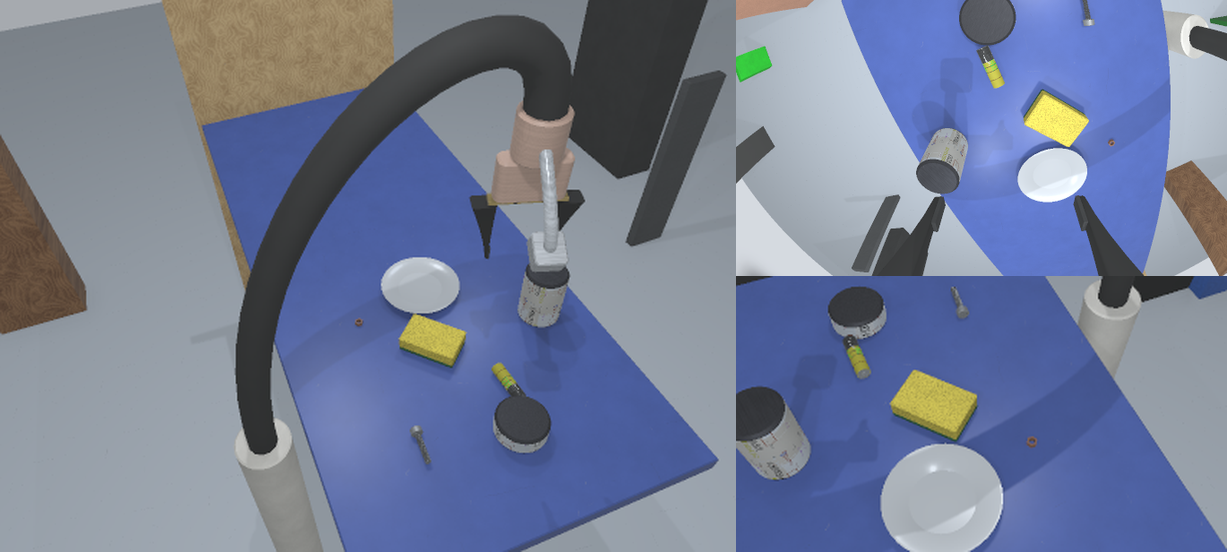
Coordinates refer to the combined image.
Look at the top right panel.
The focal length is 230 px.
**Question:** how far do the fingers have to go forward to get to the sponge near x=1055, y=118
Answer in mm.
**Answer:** About 276 millimetres

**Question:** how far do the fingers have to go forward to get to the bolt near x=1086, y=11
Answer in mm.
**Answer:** About 285 millimetres

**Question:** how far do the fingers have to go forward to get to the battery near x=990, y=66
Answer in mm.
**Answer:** About 280 millimetres

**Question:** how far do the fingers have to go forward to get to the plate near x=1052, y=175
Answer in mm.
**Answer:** About 307 millimetres

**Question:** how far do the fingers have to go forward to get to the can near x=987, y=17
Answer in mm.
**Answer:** About 262 millimetres

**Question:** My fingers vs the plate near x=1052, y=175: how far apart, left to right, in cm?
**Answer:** Right 9.6 centimetres

